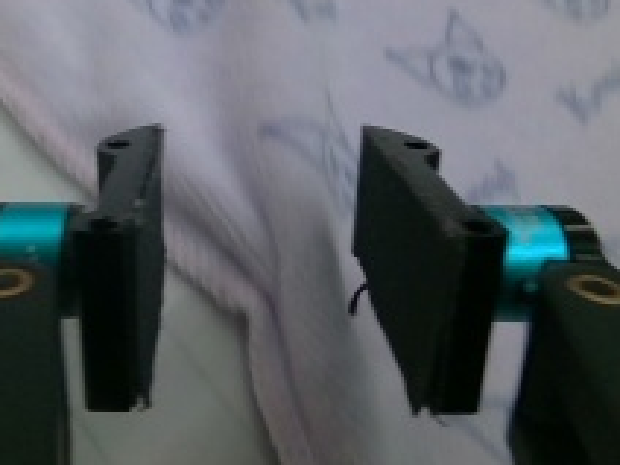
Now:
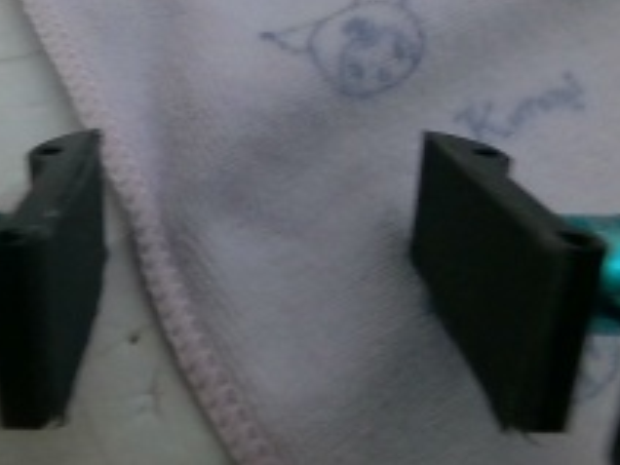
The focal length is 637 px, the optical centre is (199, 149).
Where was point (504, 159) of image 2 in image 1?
on the gripper
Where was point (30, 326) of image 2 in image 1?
on the gripper
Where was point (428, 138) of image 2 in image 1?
on the gripper
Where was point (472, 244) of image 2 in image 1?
on the gripper
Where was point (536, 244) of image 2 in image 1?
on the gripper
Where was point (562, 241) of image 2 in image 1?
on the gripper
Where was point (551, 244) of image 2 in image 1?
on the gripper
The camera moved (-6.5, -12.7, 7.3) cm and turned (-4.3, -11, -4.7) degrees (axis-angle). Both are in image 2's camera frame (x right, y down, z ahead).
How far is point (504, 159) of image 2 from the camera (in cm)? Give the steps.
In image 1: it moves with the camera, so can't triangulate
Depth by eye ≈ 8.7 cm
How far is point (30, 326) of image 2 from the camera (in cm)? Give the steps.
In image 1: it moves with the camera, so can't triangulate
Depth by eye ≈ 6.9 cm
